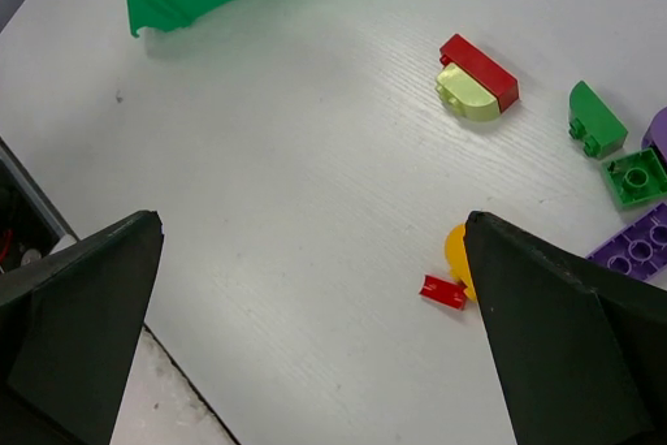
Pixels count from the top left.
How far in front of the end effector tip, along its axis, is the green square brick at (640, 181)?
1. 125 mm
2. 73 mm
1. 125 mm
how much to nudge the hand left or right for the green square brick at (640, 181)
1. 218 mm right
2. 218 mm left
1. 218 mm right
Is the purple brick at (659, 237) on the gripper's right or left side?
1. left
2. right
2. right
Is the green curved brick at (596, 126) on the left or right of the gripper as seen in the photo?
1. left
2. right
2. right
